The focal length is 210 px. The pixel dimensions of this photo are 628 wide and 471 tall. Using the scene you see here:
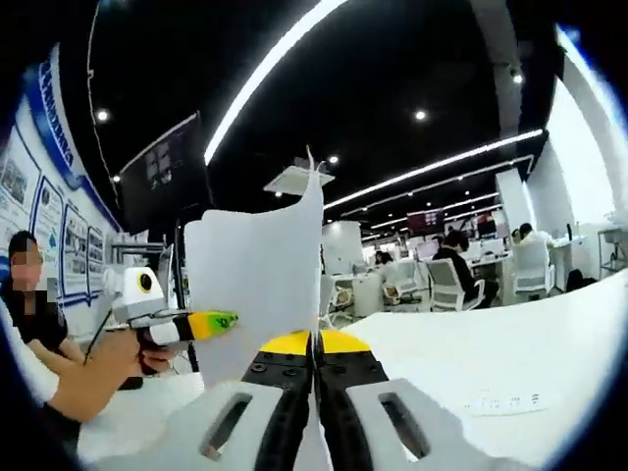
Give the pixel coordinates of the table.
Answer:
(549,342)

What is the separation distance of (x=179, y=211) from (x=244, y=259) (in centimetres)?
62.1

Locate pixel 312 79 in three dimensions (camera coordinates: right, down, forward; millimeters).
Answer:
(-19, -1750, 1795)

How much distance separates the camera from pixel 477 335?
1.381ft

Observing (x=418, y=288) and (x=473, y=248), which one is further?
(x=418, y=288)

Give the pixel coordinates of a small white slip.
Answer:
(499, 400)

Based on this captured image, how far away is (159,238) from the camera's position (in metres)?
4.035

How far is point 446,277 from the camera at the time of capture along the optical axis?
168.6 cm

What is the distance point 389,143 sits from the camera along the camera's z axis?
3.107 meters

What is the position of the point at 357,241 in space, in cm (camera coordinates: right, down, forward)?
(129.0, 11.2, 606.2)

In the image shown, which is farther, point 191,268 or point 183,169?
point 183,169

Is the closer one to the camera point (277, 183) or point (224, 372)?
point (224, 372)

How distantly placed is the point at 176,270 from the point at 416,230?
279.7 centimetres

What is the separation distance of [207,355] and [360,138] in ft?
11.144

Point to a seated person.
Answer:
[29,294]

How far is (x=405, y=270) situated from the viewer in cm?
332.3

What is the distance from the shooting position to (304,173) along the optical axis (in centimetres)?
316.8

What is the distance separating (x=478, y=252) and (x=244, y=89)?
365.1cm

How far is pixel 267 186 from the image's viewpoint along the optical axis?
3.531 metres

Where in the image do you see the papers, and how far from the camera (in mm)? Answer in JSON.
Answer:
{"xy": [260, 270], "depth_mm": 200}

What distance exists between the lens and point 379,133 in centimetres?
285.4
